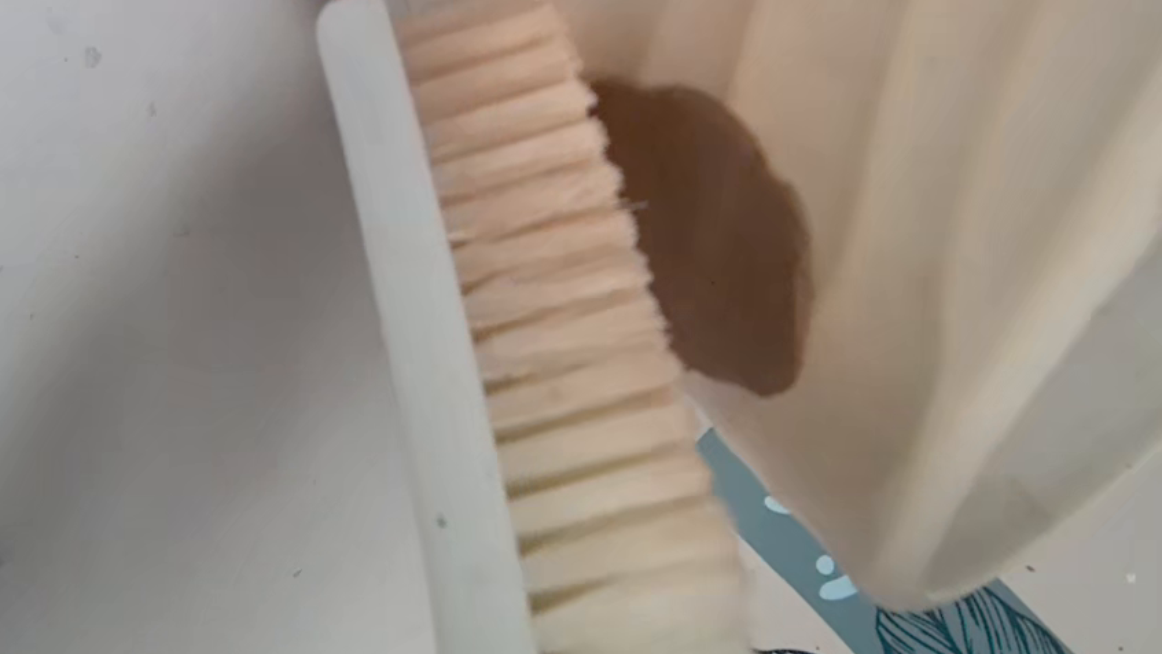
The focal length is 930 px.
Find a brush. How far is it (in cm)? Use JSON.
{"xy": [580, 548], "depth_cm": 8.5}
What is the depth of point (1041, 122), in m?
0.077
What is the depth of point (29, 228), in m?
0.215
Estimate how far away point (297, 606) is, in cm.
39.8
